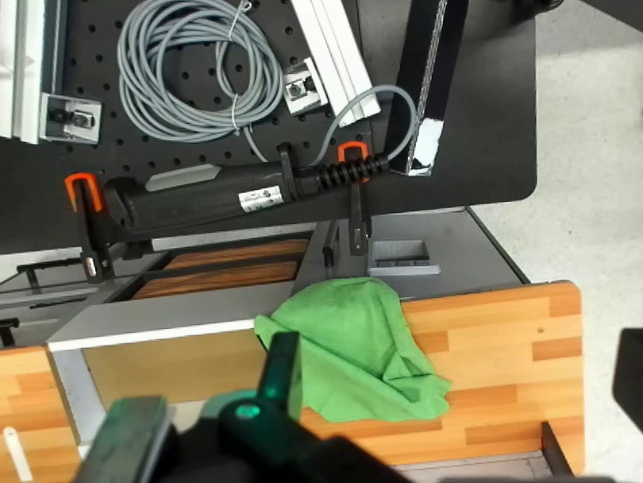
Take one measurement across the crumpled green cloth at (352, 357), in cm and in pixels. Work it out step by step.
Actual size ~ 20.1 cm
Edge pixels: (319, 282), (380, 420)
Apparent size = sqrt((380 - 319)**2 + (420 - 282)**2) = 151 px
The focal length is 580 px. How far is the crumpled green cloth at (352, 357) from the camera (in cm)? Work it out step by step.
Distance = focal length * actual size / apparent size = 580 * 20.1 / 151 = 77.2 cm
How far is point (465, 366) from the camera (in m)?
0.77
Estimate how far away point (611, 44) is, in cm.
115.9
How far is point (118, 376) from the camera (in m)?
0.92
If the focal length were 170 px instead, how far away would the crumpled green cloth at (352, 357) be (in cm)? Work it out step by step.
Distance = focal length * actual size / apparent size = 170 * 20.1 / 151 = 22.6 cm
